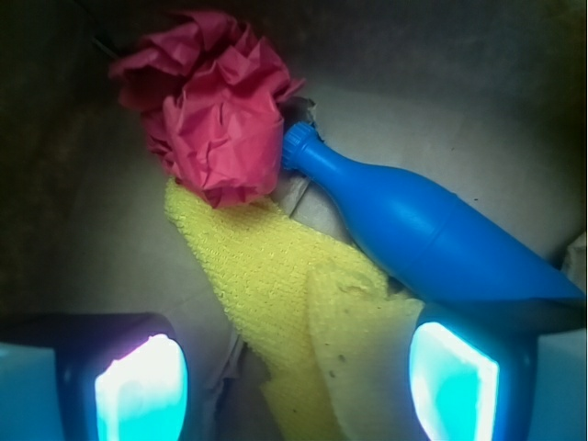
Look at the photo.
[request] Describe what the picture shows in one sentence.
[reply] A crumpled piece of red paper, a blue bottle and a yellow cloth lie together on a dull grayish surface, with brightly lit gripper fingers at the bottom edge.
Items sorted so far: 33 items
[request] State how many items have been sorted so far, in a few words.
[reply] 33 items
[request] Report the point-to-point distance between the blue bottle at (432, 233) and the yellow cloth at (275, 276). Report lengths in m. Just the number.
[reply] 0.048
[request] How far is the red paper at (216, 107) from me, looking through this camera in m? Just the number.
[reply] 0.087
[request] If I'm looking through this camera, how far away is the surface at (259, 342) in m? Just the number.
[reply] 0.097
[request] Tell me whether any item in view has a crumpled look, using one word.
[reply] Yes
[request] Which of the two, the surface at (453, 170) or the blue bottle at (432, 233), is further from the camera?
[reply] surface at (453, 170)
